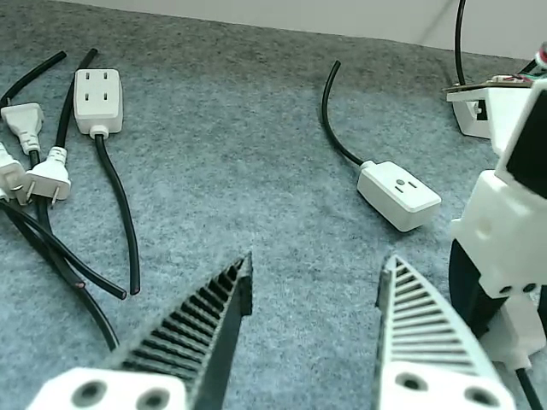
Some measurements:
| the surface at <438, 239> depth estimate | 25.2 cm. |
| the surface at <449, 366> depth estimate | 8.3 cm. |
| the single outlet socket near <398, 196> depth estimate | 24.0 cm. |
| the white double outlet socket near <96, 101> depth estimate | 26.4 cm. |
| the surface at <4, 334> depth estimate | 17.8 cm. |
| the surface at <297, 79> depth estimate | 35.4 cm. |
